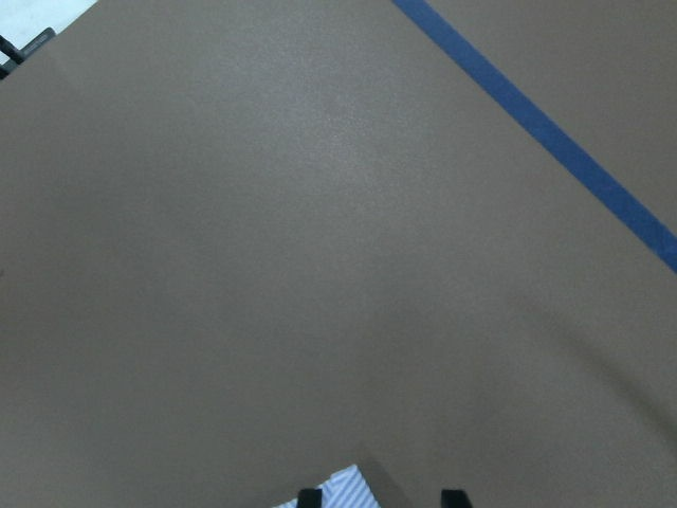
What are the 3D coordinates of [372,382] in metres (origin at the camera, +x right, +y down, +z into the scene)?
(0.013, 0.050, 0.186)

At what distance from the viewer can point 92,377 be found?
0.669ft

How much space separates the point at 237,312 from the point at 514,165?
0.415ft

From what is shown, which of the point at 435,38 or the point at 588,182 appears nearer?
the point at 588,182

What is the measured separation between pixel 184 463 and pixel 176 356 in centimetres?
4.1

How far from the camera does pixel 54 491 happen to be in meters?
0.197

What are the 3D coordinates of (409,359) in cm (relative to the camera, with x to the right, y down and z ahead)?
(2.7, 4.1, 18.6)

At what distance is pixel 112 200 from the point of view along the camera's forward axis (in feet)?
0.716

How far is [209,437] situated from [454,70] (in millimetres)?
180

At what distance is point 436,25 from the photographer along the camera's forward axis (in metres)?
0.211

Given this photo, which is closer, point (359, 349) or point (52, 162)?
point (359, 349)

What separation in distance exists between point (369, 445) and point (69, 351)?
13.2cm

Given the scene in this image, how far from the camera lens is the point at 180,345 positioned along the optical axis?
0.201 metres

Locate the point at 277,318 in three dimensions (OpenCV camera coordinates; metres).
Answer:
(-0.025, 0.026, 0.197)

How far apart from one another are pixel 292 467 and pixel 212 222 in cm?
10.4

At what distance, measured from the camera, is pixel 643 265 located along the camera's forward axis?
0.181 m

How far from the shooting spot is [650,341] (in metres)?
0.176

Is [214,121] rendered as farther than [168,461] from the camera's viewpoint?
Yes

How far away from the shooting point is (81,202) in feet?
0.723

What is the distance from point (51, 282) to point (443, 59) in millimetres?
196

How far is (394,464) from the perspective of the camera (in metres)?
0.179
